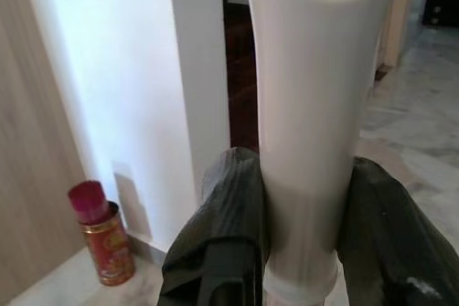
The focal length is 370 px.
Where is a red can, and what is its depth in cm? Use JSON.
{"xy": [101, 231], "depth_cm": 93.3}
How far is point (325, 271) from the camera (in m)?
0.10
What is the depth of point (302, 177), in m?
0.08
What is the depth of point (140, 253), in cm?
107.7
